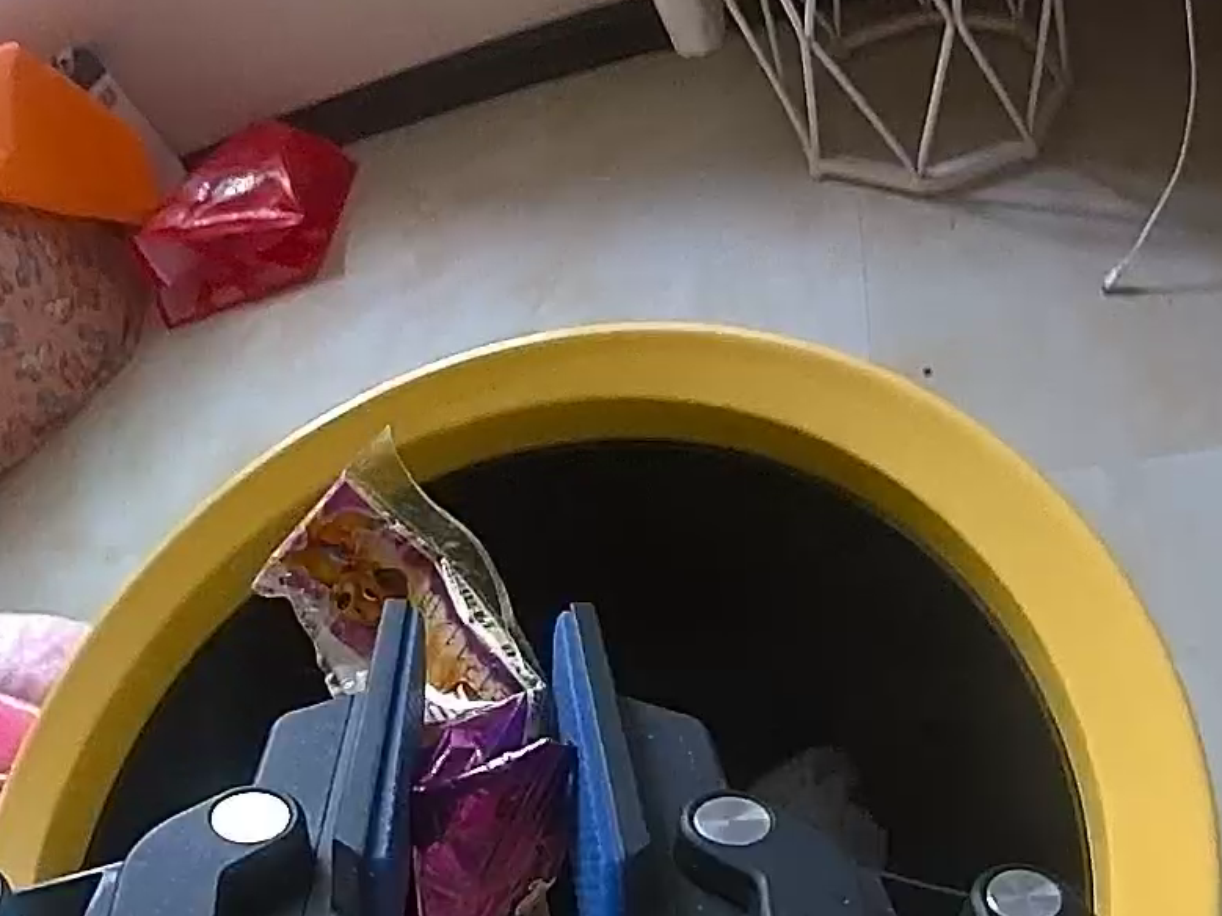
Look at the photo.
Prompt: Check which of the yellow bin and the red bag seen at (256, 210) is farther from the camera.
Response: red bag

Prompt: Width across the red bag seen at (256, 210), please. Measure in inches. Just the number.
Response: 14.4

